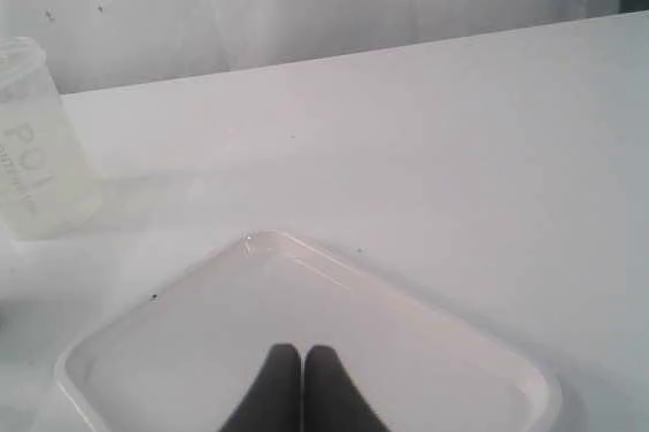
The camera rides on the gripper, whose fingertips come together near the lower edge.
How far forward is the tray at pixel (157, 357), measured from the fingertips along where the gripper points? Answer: 8.0 in along the approach axis.
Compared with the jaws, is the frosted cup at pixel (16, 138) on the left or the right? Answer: The answer is left.
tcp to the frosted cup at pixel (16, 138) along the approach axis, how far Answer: Approx. 13.4 in.
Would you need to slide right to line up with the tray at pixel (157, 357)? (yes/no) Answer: no
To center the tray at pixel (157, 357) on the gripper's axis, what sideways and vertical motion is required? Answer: You'd move 3.3 in left and 4.3 in down.
